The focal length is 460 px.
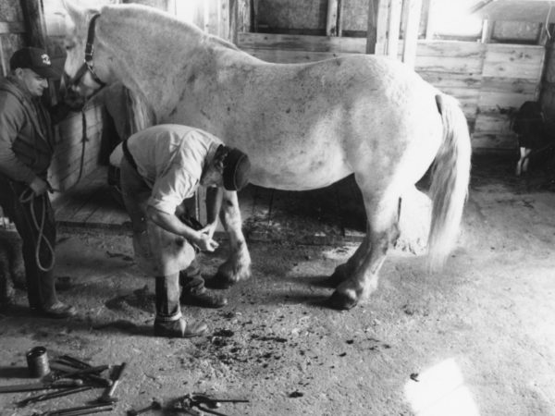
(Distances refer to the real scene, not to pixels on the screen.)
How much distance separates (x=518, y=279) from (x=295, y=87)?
8.84 feet

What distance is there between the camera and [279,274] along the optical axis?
4.23m

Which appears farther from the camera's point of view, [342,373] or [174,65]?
[174,65]

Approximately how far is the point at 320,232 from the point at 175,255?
6.86 ft

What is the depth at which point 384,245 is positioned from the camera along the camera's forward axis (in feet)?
12.4

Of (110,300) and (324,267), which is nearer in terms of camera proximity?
(110,300)

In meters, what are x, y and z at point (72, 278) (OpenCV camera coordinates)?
(-1.78, 0.61, 4.02)

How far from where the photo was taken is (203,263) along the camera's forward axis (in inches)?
171

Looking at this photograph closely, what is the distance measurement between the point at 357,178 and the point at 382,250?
2.08 feet

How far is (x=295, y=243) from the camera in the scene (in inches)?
188

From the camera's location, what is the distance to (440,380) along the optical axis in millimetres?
2959

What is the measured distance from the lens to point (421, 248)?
4.70m

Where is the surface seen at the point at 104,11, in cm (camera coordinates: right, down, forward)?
(-138, -157, 370)

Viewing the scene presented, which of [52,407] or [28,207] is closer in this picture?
[52,407]

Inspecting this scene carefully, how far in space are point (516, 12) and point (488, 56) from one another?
65.1 inches

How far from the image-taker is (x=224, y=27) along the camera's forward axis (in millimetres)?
6352

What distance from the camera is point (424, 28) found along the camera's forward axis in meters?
7.98

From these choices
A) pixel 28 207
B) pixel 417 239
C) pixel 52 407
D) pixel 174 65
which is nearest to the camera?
pixel 52 407

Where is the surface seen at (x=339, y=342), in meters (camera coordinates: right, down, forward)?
(0.45, 0.96, 3.31)

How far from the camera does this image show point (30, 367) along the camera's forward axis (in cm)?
281

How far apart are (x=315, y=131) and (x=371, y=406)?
1907 millimetres

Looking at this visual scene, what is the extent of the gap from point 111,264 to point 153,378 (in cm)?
167

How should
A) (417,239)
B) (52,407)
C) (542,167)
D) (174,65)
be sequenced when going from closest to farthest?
(52,407) → (174,65) → (417,239) → (542,167)
